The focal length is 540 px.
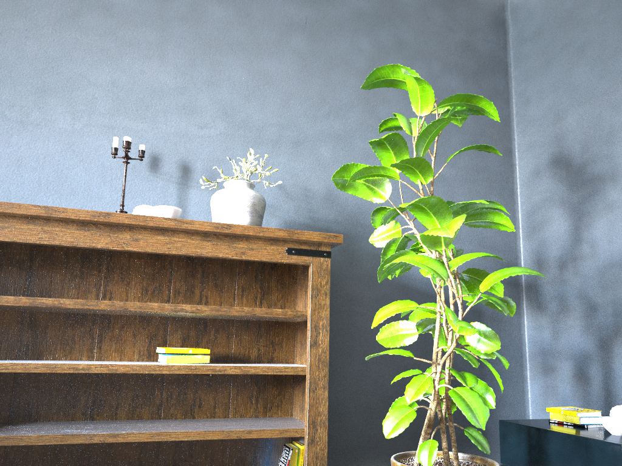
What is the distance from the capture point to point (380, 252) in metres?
2.88

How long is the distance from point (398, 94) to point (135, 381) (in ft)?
6.79

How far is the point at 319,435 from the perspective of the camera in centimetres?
216

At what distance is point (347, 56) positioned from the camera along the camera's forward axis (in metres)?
3.03

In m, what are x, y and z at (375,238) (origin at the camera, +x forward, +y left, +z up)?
(2.48, -0.29, 0.01)

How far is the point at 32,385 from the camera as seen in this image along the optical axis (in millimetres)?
2196

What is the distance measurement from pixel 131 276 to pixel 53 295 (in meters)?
0.32

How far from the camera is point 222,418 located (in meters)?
2.40

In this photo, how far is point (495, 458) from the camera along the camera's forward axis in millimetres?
2883

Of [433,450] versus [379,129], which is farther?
[379,129]

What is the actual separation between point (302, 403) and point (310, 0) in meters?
2.16

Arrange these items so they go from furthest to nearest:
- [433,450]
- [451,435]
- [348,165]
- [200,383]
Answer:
[200,383], [348,165], [451,435], [433,450]

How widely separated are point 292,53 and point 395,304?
5.29 ft

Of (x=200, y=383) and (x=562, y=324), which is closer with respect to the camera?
(x=200, y=383)

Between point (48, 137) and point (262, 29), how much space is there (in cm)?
123

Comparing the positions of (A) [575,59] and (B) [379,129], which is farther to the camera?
(A) [575,59]

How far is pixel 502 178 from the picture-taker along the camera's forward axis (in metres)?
3.23

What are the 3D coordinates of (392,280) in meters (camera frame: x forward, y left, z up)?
(2.87, -0.44, -0.21)

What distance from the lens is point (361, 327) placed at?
2762 millimetres

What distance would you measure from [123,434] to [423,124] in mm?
1698

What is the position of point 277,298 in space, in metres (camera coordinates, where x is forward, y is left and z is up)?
(2.60, 0.16, -0.27)

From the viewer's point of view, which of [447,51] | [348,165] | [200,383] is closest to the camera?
[348,165]

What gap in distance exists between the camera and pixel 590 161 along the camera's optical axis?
2.75 metres
